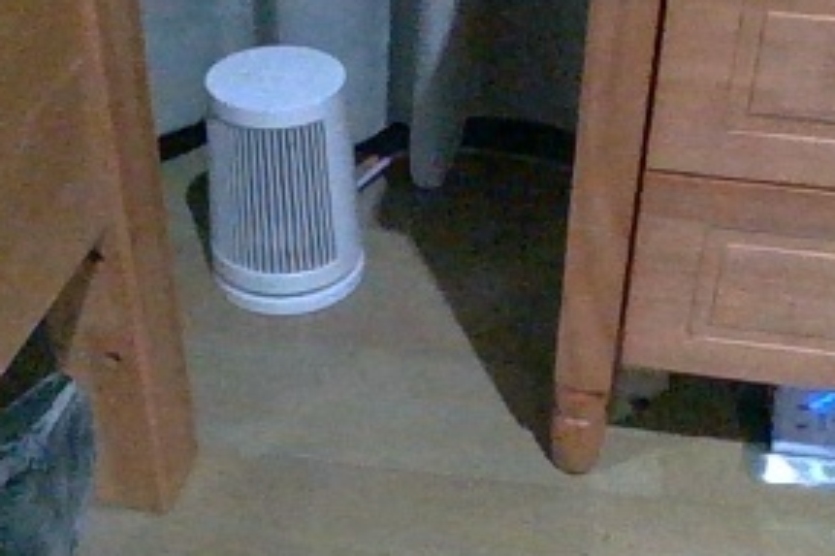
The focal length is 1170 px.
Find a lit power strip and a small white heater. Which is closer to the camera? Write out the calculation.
Lit power strip: at (830, 417), depth ≈ 78.1 cm
Small white heater: at (280, 179), depth ≈ 90.1 cm
Depths: 78.1 < 90.1
Answer: lit power strip
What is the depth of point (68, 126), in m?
0.558
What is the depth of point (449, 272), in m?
0.977
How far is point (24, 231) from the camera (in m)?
0.521
